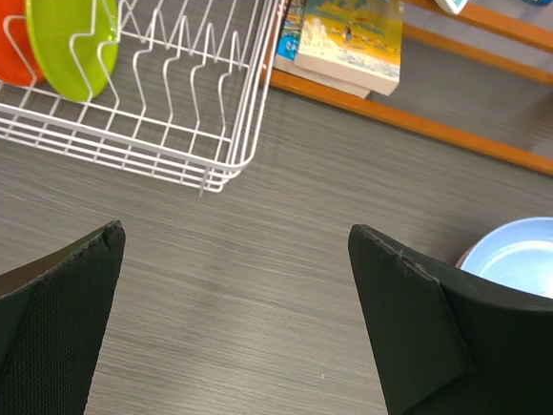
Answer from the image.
[request] If I add a logo on one half, which half makes it overlap the part of the light blue plate seen at column 513, row 257, right or left?
[reply] right
[request] Which side edge of the image is the light blue plate seen at column 513, row 257 close to, right or left?
[reply] right
